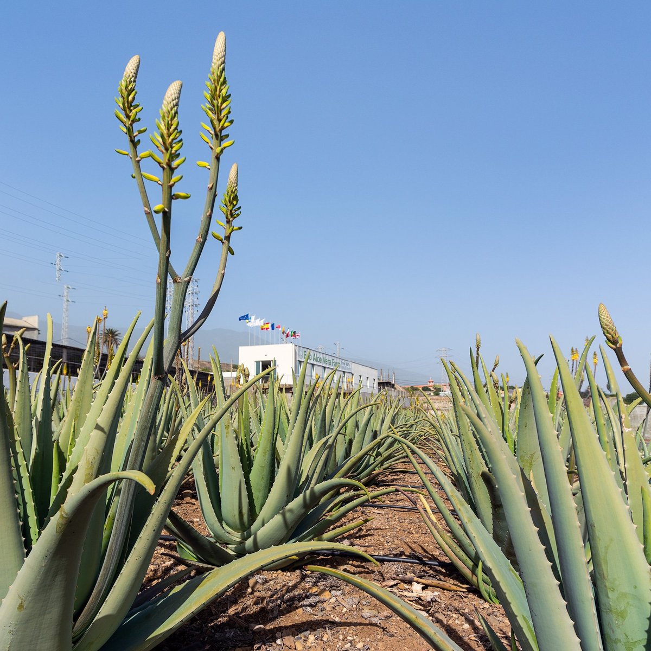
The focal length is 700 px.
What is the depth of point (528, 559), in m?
1.43
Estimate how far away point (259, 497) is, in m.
2.51
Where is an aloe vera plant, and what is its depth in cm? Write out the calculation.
Location: (277, 471)
Opposite edges: (179, 547), (373, 403)
Span in pixels = sqrt((373 - 179)**2 + (547 - 403)**2) = 242 px
True span ~ 87.0 cm
Depth = focal length * true span / span in pixels = 700 * 87.0 / 242 = 251.7 cm
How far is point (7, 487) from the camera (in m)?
1.47
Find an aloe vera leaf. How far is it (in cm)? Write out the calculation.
Location: (43, 437)
Opposite edges: (39, 525), (49, 314)
Span in pixels = sqrt((49 - 39)**2 + (525 - 314)**2) = 211 px
True span ~ 52.7 cm
Depth = focal length * true span / span in pixels = 700 * 52.7 / 211 = 174.8 cm
